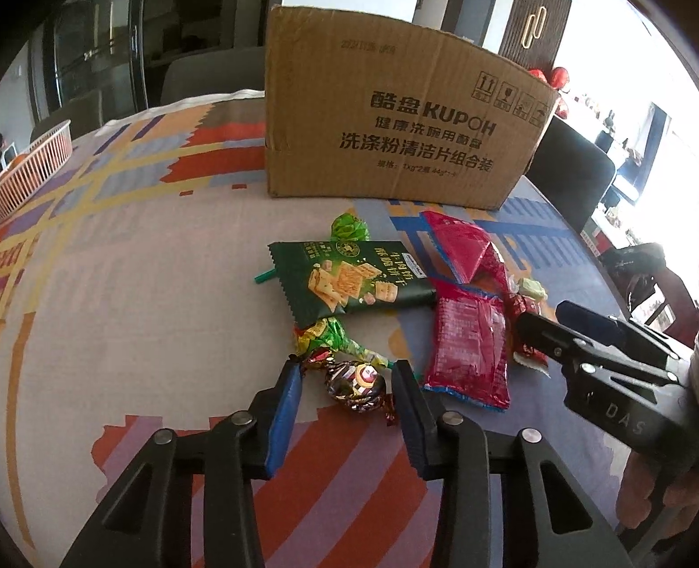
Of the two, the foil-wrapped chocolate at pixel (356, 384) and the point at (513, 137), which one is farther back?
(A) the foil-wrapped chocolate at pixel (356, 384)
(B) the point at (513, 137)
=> B
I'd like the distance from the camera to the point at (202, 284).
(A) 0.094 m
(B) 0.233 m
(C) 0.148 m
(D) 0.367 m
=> C
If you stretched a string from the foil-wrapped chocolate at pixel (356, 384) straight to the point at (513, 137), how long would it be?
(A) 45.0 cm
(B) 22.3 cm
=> B
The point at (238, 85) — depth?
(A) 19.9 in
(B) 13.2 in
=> A
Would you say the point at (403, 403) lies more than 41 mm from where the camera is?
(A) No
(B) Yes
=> B
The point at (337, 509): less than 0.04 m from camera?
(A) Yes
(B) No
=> B
